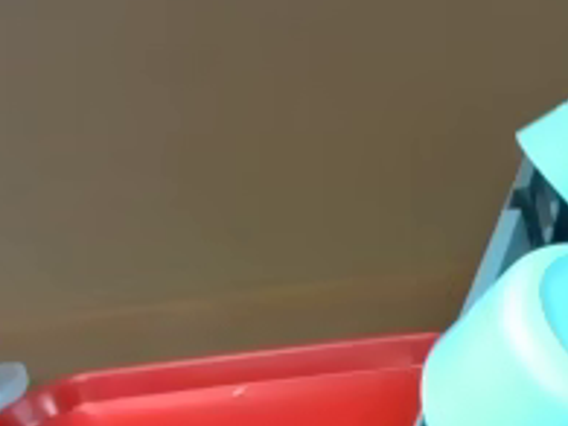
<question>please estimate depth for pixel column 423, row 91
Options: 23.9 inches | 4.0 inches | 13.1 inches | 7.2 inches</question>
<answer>23.9 inches</answer>
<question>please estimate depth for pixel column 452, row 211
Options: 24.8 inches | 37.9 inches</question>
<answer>24.8 inches</answer>
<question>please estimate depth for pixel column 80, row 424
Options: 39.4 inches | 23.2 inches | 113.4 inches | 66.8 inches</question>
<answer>23.2 inches</answer>
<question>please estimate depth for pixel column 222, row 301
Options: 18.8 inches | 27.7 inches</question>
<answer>27.7 inches</answer>
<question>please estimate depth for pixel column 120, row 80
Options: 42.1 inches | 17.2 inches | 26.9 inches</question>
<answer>26.9 inches</answer>
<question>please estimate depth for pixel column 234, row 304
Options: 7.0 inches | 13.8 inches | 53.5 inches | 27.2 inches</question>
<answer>27.2 inches</answer>
